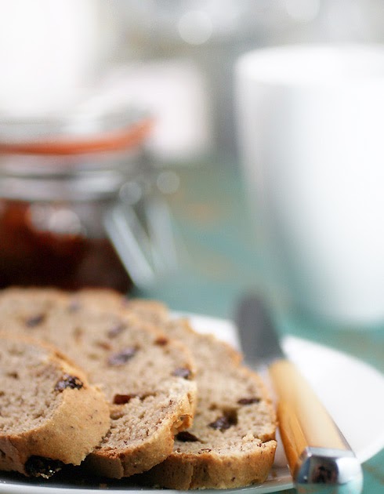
From where this photo was taken, how far away is the dried fruit piece at pixel <225, 420>? (Unit: m) Digits only.
0.415
Would the sliced bread loaf at pixel <218, 413> make it through a 0.04 metres-wide passage?
No.
Tell me the distance from the viewpoint to the sliced bread loaf at pixel <218, 413>. (Unit: m) Digits only.
0.420
